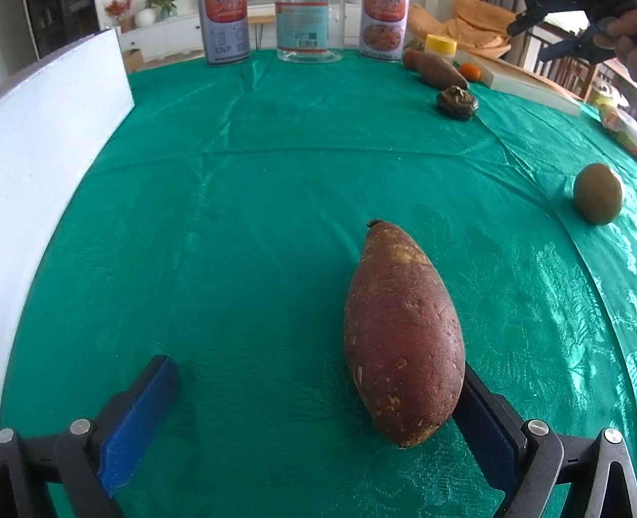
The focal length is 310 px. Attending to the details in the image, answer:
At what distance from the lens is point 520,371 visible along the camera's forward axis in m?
0.111

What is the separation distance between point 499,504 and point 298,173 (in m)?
0.199

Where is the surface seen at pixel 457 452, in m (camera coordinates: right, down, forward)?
(0.052, 0.071, 0.091)

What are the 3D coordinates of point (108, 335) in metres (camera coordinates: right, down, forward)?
(-0.094, 0.034, 0.114)

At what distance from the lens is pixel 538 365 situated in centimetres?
11.1

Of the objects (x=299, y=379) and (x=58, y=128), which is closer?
(x=299, y=379)

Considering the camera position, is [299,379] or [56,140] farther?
[56,140]

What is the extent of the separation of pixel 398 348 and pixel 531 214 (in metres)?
0.163

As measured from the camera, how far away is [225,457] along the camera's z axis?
0.089 meters

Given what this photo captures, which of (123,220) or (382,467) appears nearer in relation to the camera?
(382,467)

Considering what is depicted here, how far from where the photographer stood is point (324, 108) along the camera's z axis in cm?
24.6

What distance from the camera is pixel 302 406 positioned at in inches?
4.06

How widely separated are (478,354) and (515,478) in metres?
0.067

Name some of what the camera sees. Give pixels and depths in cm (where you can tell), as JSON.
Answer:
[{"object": "dark shrivelled fruit", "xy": [457, 101], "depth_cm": 23.9}, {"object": "round brownish-green fruit", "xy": [598, 193]}, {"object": "large reddish sweet potato", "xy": [403, 336], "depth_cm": 8.5}, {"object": "green tablecloth", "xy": [262, 189], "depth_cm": 17.5}]

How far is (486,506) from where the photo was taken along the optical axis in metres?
0.076

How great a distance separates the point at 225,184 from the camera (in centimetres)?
17.8

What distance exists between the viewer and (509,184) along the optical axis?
0.194 metres

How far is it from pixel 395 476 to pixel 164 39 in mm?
2984
